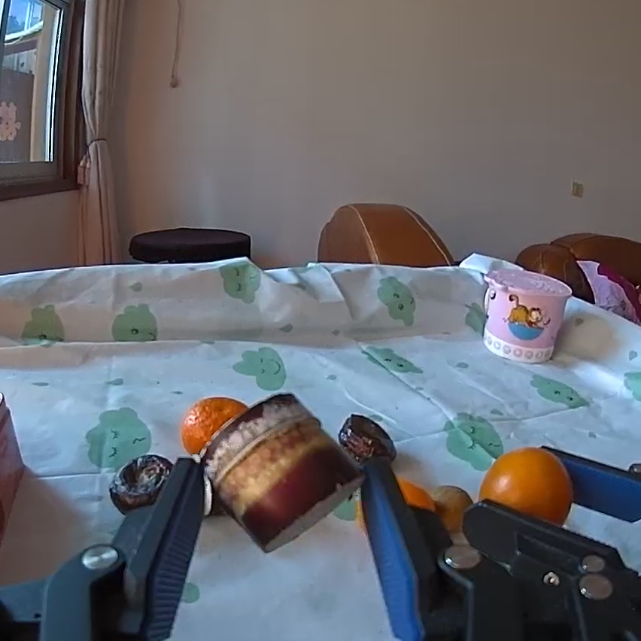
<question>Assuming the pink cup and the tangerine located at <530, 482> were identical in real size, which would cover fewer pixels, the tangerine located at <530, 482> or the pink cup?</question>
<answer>the pink cup</answer>
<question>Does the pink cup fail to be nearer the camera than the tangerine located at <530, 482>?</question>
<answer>yes</answer>
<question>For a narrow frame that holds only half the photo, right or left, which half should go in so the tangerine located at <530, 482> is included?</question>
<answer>right</answer>
